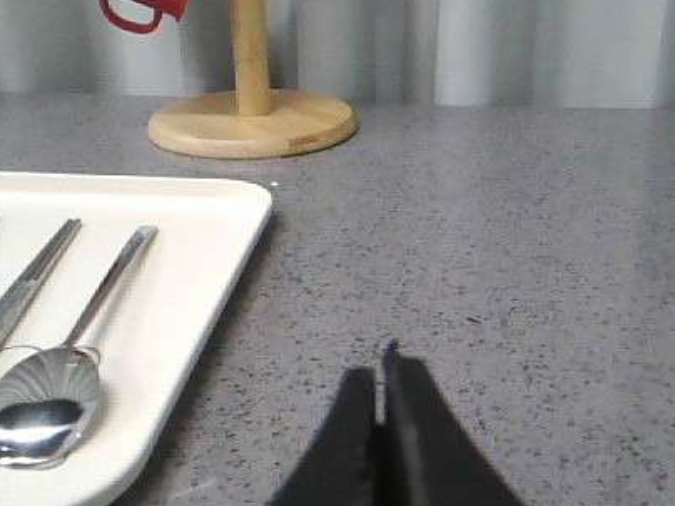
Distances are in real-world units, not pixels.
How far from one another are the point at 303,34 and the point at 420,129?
0.136 metres

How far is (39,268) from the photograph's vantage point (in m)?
0.391

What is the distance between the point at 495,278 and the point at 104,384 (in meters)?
0.177

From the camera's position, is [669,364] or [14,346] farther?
[14,346]

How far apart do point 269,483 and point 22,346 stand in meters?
0.133

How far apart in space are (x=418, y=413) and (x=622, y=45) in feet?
1.952

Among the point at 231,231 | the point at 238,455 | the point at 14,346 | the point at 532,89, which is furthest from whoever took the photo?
the point at 532,89

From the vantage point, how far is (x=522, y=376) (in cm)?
30.8

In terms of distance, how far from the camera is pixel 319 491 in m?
0.082

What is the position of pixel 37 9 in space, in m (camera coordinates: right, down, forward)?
(-0.249, -0.203, 0.688)

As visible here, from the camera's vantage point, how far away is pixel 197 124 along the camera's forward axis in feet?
1.878

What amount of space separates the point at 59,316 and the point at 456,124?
1.143 ft

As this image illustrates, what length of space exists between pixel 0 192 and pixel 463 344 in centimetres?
29.3

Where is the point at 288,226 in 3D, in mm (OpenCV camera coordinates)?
(-26, -14, 438)

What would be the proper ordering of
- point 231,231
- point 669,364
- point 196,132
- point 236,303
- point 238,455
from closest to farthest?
point 238,455 → point 669,364 → point 236,303 → point 231,231 → point 196,132

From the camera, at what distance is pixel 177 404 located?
29.8 cm

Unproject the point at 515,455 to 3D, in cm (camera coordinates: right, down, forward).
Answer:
(5.7, 6.5, 26.8)

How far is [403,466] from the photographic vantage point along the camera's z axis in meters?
0.088

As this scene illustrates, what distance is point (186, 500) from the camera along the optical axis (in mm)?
255

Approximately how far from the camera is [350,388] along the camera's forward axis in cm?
10.4

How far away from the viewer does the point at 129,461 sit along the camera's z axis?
24.9 centimetres

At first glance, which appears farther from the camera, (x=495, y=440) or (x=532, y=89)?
(x=532, y=89)

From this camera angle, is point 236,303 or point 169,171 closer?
point 236,303
